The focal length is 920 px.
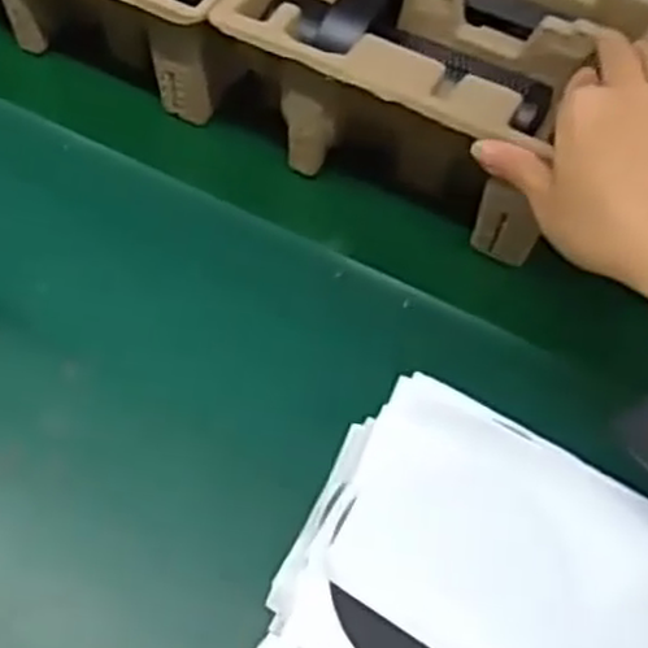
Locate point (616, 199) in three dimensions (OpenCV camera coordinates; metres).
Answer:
(0.119, -0.052, 0.405)

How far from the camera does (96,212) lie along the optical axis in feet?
1.87

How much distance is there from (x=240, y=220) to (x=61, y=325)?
128 millimetres

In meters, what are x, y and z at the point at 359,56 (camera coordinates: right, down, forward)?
(0.017, -0.144, 0.501)

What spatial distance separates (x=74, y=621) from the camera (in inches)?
17.16

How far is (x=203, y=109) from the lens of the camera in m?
0.61

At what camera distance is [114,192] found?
22.72 inches

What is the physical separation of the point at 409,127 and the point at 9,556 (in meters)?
0.34

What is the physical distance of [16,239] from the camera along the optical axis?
0.56 metres

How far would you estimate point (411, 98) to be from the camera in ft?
1.61

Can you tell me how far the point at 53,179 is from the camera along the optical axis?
1.886 feet

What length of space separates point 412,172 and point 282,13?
0.437 ft

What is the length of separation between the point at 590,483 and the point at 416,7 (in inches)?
11.84

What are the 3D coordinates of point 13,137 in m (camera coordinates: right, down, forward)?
(-0.204, -0.123, 0.580)

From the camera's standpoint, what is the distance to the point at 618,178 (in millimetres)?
409

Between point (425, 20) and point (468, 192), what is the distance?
0.11 m

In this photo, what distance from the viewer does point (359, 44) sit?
1.660 ft
